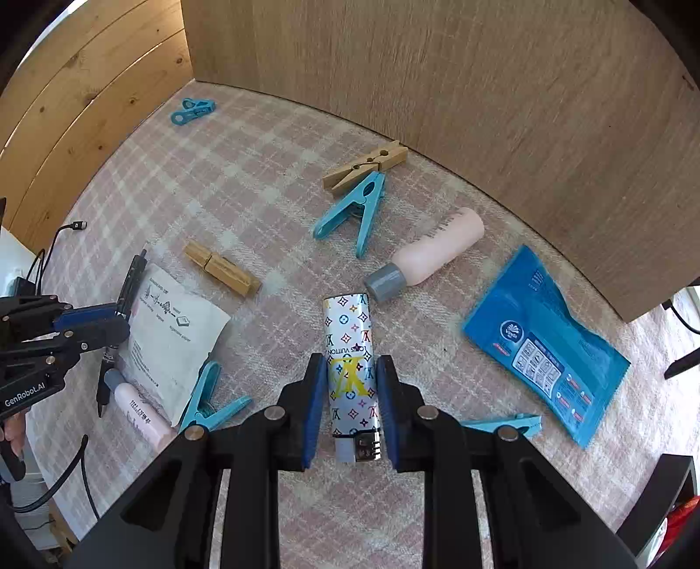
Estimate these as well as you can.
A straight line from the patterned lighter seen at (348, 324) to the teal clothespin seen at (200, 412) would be 9.4 cm long.
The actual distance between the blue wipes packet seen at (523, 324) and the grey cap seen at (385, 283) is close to 8.1 cm.
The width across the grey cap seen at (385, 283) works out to 1.8 cm.
